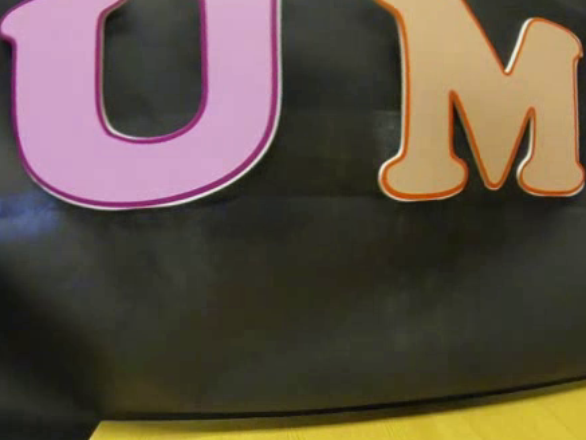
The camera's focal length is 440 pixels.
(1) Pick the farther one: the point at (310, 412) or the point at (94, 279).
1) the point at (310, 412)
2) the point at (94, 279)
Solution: 1
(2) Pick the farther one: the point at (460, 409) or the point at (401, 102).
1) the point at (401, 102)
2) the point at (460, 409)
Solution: 2
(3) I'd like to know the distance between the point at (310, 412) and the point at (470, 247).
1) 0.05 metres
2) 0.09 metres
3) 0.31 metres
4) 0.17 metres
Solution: 3
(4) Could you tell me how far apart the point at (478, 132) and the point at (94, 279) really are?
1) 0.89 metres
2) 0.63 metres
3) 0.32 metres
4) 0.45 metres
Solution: 4
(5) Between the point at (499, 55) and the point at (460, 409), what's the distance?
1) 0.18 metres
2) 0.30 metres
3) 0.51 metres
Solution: 3
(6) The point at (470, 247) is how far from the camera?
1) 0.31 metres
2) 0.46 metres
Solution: 2
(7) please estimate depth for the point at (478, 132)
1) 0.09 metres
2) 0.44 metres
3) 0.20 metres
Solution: 2
